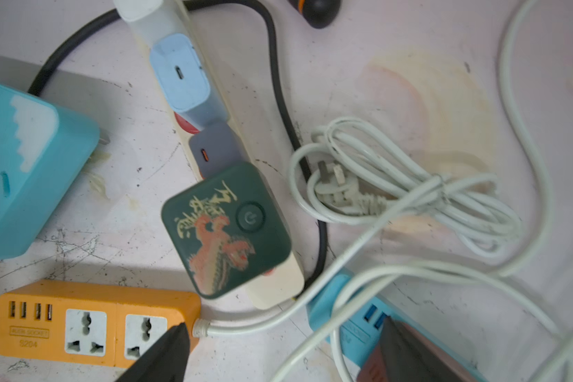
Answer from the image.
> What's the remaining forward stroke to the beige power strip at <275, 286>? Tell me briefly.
Estimated 0.074 metres.
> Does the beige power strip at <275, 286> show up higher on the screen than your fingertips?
Yes.
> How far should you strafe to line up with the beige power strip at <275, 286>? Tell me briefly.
For the beige power strip at <275, 286>: 0.007 metres left.
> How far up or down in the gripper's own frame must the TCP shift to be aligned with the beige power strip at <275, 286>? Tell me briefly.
It's 0.048 metres down in the gripper's frame.
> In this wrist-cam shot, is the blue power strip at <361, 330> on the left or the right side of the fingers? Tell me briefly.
Should be right.
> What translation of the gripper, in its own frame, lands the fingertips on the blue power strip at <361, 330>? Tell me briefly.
Shift 0.059 metres right, 0.073 metres down and 0.057 metres forward.
